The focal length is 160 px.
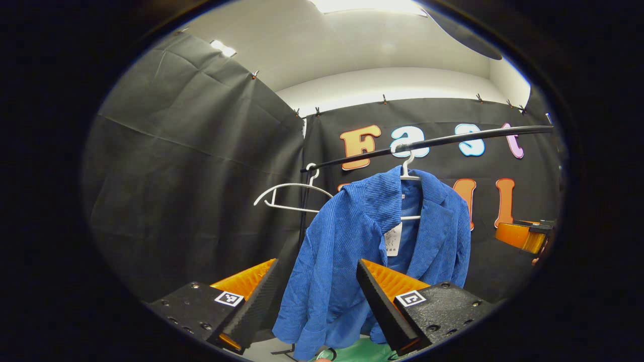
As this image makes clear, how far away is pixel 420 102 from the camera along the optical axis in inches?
31.31

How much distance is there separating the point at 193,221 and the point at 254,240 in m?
0.34

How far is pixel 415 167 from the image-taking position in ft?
2.40

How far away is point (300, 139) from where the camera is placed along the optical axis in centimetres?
119.5

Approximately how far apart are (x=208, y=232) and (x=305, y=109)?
125.9 cm

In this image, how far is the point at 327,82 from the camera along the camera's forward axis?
2025 mm

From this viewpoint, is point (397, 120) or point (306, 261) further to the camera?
point (397, 120)

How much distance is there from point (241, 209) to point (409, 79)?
2.35 meters

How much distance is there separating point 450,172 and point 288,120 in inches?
42.91

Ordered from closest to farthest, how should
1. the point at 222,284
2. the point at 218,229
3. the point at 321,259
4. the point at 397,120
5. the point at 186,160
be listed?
the point at 222,284 < the point at 321,259 < the point at 186,160 < the point at 218,229 < the point at 397,120

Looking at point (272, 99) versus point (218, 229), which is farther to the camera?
point (272, 99)

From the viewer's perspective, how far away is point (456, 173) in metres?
0.60

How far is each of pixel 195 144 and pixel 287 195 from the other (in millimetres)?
645

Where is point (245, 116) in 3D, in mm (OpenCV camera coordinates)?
(-393, -396, 701)

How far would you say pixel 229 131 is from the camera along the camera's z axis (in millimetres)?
615

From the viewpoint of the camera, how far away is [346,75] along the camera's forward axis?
74.91 inches

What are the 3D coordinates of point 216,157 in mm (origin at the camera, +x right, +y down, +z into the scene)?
(-435, -126, 560)

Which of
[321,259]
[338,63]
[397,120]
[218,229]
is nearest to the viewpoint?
[321,259]

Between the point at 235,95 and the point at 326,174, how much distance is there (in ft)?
2.53

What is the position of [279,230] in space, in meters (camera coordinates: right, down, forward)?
(-0.245, 0.314, 0.891)

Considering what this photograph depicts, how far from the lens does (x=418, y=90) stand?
1287 millimetres

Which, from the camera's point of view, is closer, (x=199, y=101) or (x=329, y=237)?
(x=329, y=237)

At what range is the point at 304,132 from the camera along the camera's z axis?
125.4 cm
